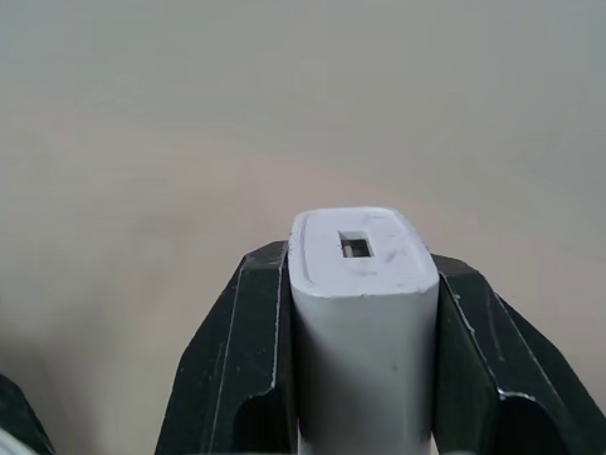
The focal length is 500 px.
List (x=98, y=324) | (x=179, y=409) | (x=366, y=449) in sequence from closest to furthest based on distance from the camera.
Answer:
1. (x=179, y=409)
2. (x=366, y=449)
3. (x=98, y=324)

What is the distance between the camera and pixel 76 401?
244mm

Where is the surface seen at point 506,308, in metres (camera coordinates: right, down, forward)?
(0.028, 0.011, 0.069)

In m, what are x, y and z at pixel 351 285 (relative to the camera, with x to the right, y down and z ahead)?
(0.007, 0.008, 0.072)

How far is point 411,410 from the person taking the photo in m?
0.077

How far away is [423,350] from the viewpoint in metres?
0.074

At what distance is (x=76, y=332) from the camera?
10.53 inches

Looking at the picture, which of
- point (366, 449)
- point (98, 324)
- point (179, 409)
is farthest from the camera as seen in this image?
point (98, 324)

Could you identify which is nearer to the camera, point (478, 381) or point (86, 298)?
point (478, 381)

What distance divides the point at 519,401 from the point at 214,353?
0.038 metres

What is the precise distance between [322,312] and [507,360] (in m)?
0.025

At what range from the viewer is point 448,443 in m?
0.071

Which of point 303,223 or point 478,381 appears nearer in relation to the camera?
point 478,381

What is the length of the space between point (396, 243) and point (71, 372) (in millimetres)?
228

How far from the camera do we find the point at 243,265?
8.0cm

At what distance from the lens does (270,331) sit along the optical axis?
6.5cm

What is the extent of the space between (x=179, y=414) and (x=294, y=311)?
22 millimetres

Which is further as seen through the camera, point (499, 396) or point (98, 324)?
point (98, 324)

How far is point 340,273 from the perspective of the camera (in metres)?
0.075

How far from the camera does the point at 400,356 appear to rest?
2.87 inches

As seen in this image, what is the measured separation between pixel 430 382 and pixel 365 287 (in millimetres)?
19

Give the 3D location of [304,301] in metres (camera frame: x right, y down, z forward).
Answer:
(0.000, 0.010, 0.071)

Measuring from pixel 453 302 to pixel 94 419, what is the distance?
0.723 ft
